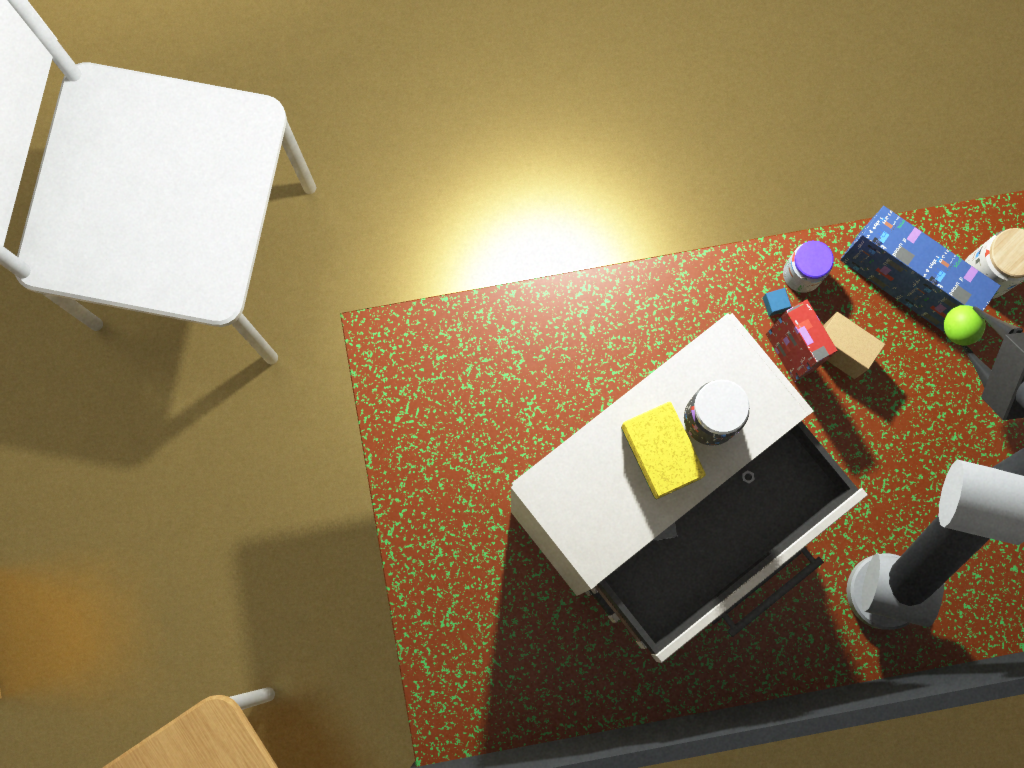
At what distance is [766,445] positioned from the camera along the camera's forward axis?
1908mm

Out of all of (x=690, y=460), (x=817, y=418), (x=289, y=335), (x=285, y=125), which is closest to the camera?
(x=690, y=460)

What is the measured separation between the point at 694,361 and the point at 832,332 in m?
0.431

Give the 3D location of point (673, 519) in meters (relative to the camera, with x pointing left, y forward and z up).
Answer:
(-0.215, 1.891, -0.180)

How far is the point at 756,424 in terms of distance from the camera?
1.913m

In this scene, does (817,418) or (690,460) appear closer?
(690,460)

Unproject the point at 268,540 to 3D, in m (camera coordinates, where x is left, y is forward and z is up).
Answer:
(0.503, 2.935, -0.323)

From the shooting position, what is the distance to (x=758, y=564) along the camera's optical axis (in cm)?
190.5

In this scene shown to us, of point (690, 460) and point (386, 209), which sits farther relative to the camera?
point (386, 209)

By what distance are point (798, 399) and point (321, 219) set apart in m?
1.434

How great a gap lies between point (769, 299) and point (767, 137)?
2.804 ft

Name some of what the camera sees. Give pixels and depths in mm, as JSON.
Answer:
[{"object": "jar", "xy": [716, 412], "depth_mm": 1807}, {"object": "cube", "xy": [776, 302], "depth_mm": 2335}]

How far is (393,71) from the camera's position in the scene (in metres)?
3.107

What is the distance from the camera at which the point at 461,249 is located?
3.039 metres

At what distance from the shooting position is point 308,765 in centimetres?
285.9

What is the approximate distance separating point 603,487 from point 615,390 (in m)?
0.466

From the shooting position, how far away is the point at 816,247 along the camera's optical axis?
2.282 meters

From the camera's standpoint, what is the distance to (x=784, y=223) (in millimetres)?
3050
